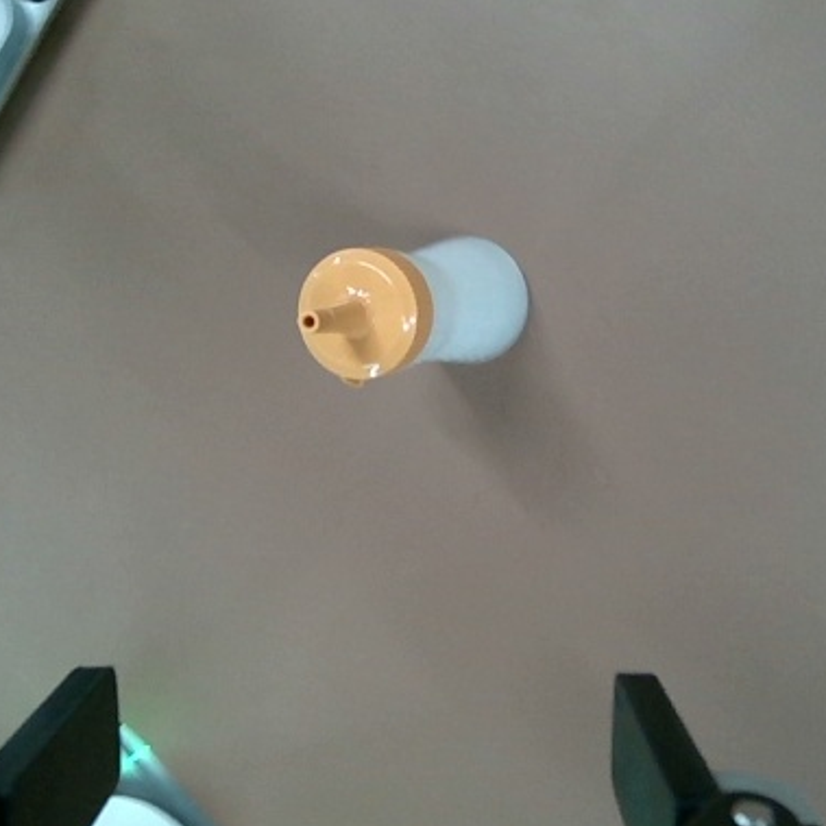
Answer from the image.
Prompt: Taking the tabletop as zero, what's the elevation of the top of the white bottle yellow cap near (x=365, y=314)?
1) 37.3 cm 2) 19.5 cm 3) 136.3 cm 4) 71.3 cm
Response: 2)

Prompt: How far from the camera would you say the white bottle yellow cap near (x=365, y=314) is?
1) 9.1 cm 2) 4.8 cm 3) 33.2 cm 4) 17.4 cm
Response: 3)

